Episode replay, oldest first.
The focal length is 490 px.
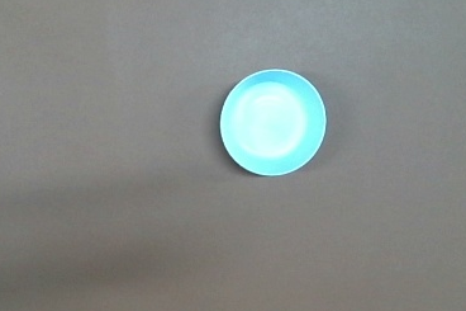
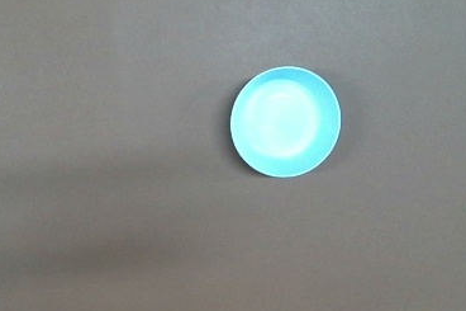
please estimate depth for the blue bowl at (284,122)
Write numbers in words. twenty-two inches
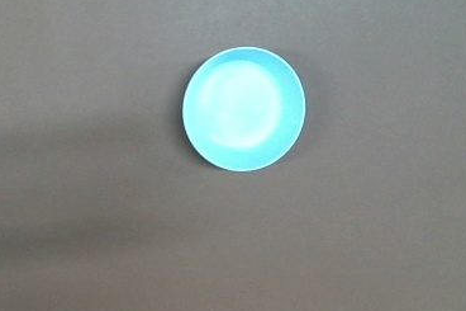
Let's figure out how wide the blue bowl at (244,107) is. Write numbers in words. five inches
